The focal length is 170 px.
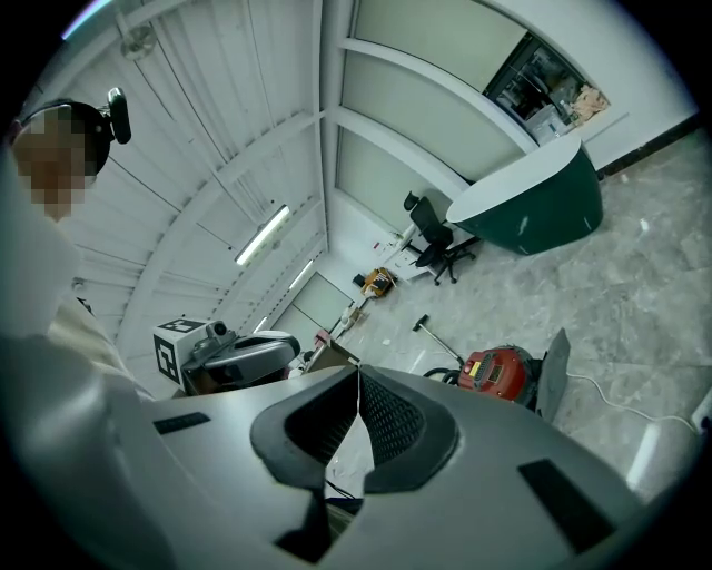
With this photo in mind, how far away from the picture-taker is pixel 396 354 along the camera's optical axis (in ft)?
6.589

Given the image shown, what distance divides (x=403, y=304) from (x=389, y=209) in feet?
5.879

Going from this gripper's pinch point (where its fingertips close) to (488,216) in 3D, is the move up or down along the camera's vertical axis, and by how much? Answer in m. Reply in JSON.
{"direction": "up", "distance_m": 0.544}

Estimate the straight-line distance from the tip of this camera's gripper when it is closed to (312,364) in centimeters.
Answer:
232.0

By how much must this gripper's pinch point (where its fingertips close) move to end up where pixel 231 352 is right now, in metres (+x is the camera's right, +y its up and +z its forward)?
(-0.143, -0.028, 0.060)

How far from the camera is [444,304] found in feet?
6.000

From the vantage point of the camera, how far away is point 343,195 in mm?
3325

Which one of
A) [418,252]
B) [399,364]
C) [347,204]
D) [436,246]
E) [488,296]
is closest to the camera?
[488,296]

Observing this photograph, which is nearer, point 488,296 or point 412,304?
point 488,296

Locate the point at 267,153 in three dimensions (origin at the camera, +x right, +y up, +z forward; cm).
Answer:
(-102.9, 151.5, 151.5)

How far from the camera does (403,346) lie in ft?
6.565

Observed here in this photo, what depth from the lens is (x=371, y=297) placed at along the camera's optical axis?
5691 mm

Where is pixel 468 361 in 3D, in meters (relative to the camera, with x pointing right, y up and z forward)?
(0.457, -0.314, 0.579)

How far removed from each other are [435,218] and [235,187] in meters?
2.573

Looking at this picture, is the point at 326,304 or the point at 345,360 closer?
the point at 345,360

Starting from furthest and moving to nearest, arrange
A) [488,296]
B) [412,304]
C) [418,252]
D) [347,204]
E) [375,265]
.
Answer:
[375,265] > [347,204] > [412,304] > [418,252] > [488,296]

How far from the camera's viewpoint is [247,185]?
181.6cm

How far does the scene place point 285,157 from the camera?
2005mm

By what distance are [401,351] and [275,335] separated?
6.686 feet

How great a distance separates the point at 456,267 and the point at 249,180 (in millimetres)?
3025

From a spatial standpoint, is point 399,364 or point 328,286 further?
point 328,286

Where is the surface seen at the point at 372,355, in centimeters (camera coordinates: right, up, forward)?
(24.9, -116.6, 262.8)

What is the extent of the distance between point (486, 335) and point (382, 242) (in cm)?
306.6

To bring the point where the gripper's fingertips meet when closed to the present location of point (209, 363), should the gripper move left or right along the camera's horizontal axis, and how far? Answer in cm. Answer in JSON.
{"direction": "left", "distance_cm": 16.3}

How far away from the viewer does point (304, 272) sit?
201.45 inches

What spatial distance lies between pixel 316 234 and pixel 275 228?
6.948 ft

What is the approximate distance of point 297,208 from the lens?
3283 millimetres
